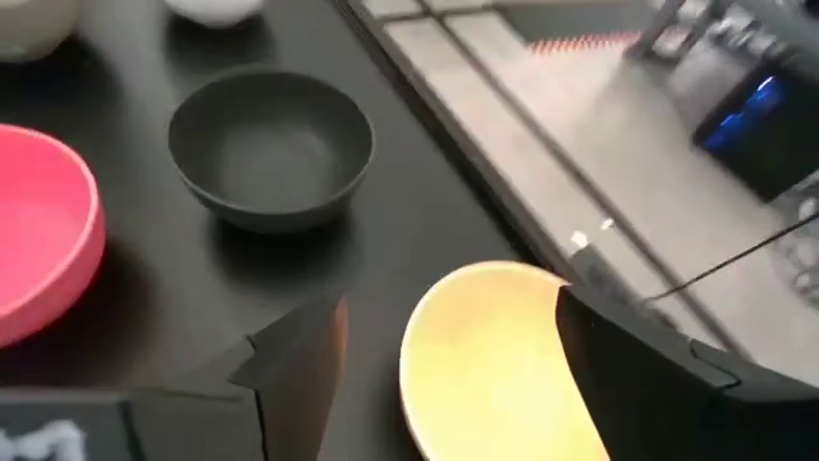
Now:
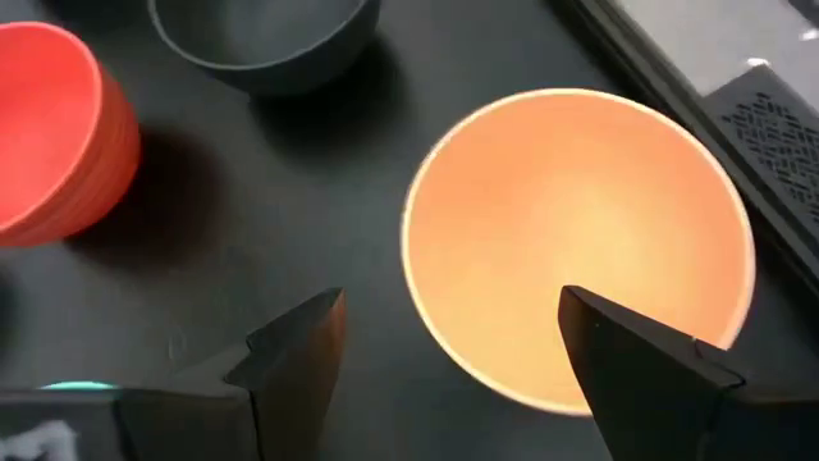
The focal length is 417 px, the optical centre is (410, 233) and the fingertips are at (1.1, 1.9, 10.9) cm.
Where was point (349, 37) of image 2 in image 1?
[331, 208]
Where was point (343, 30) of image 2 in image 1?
[331, 202]
